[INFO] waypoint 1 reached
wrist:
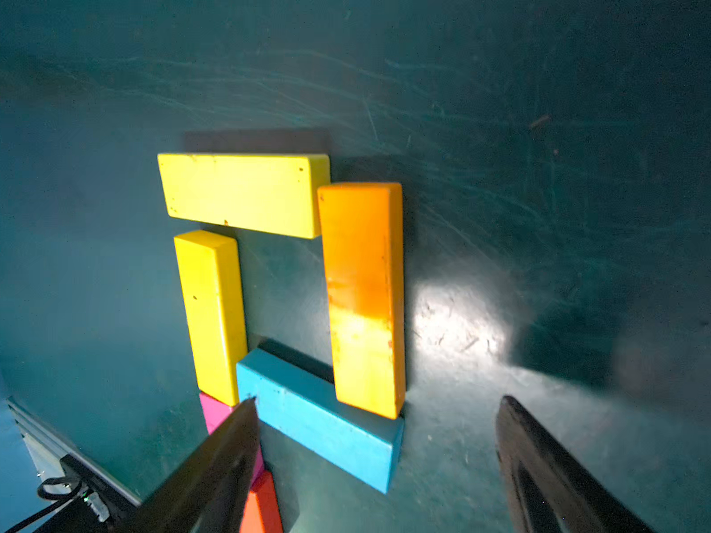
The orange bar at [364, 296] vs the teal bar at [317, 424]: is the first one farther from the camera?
No
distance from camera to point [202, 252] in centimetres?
15.2 centimetres
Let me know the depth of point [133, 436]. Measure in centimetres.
30.8 centimetres
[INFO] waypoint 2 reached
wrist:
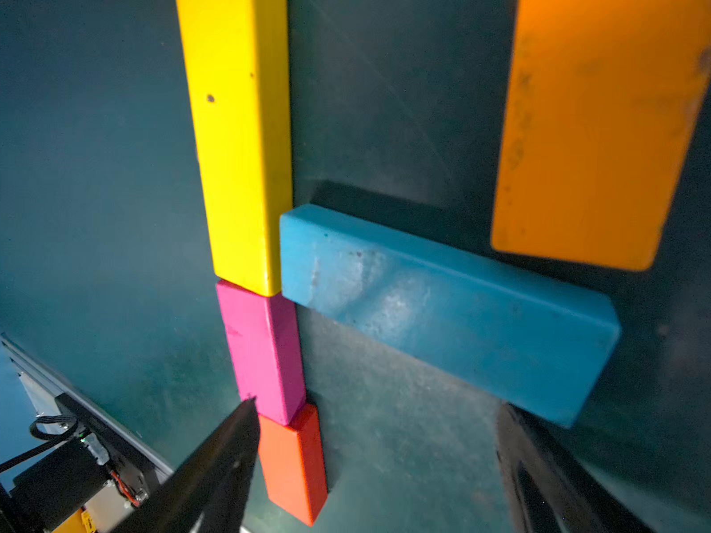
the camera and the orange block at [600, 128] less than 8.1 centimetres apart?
Yes
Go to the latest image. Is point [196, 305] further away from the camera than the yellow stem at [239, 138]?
Yes
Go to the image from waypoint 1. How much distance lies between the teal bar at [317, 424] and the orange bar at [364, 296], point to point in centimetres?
7.1 centimetres
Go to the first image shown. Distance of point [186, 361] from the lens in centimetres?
21.7 centimetres
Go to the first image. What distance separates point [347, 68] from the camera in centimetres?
10.4 centimetres
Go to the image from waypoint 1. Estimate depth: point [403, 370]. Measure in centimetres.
12.7 centimetres
